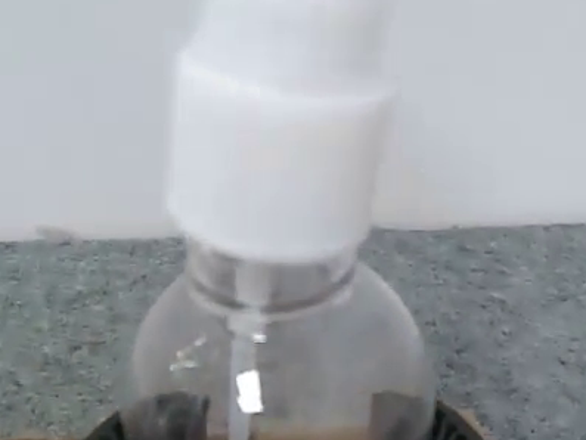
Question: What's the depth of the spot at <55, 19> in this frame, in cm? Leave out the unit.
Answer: 25.3

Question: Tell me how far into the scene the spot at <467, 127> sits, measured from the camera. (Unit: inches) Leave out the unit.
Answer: 11.1

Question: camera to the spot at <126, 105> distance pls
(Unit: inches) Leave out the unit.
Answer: 10.7

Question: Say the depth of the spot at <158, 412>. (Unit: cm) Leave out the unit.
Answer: 10.5

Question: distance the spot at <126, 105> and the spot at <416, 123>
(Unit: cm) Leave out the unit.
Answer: 11.8

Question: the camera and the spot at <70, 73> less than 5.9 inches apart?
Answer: Nope

